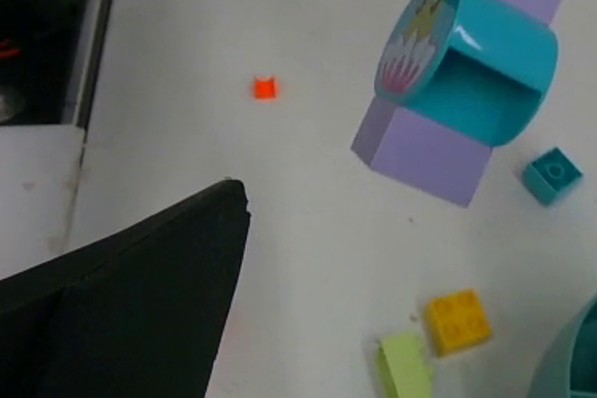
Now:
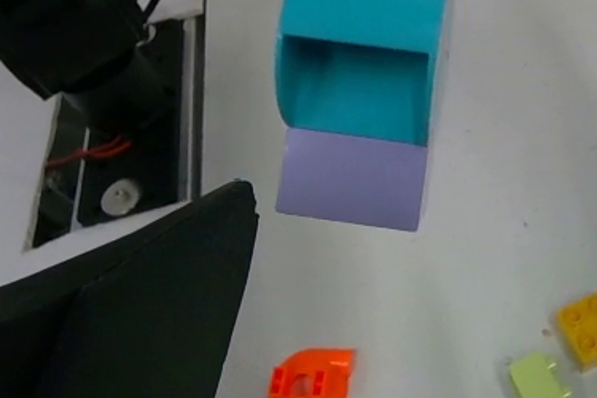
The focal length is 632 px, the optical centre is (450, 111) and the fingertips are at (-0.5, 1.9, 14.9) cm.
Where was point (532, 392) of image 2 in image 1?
[399, 367]
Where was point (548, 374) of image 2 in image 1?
[416, 354]
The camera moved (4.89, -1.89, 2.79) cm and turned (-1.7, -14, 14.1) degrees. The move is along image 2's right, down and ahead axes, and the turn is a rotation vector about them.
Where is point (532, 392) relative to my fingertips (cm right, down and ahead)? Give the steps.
Match in image 1: (399, 367)
Lens distortion: small
Without the rotation = (399, 367) rotated by (1.7, 14, -14.1) degrees = (615, 337)
Parallax in x = 615 − 532 = 83 px
Pixels from centre = 615 − 450 = 165 px
Depth = (focal length × move right − pixels from centre × move ahead) ÷ parallax = (632 × 4.89 − 165 × 2.79) ÷ 83 = (3090.48 − 460.35) ÷ 83 = 2630.13 ÷ 83 = 31.7 cm
Right of the camera = (x − centre x) × depth ÷ focal length = (532 − 450) × 31.7 ÷ 632 = 4.1 cm
Down from the camera = (y − centre y) × depth ÷ focal length = (392 − 111) × 31.7 ÷ 632 = 14.1 cm
From the fingertips = (right, down, depth) − fingertips = (4.1, 14.1, 31.7) − (-0.5, 1.9, 14.9) = (4.6, 12.2, 16.8) cm
If I closed now, would that point be between the fingertips? no
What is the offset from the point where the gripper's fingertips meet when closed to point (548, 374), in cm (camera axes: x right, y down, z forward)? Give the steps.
Match in image 1: (416, 354)
Lens distortion: small
Without the rotation = (416, 354) rotated by (1.7, 14, -14.1) degrees = (630, 321)
Parallax in x = 630 − 548 = 82 px
Pixels from centre = 630 − 450 = 180 px
Depth = (focal length × move right − pixels from centre × move ahead) ÷ parallax = (632 × 4.89 − 180 × 2.79) ÷ 82 = (3090.48 − 502.2) ÷ 82 = 2588.28 ÷ 82 = 31.6 cm
Right of the camera = (x − centre x) × depth ÷ focal length = (548 − 450) × 31.6 ÷ 632 = 4.9 cm
Down from the camera = (y − centre y) × depth ÷ focal length = (374 − 111) × 31.6 ÷ 632 = 13.2 cm
From the fingertips = (right, down, depth) − fingertips = (4.9, 13.2, 31.6) − (-0.5, 1.9, 14.9) = (5.4, 11.3, 16.7) cm
If I closed now, would that point be between the fingertips? no
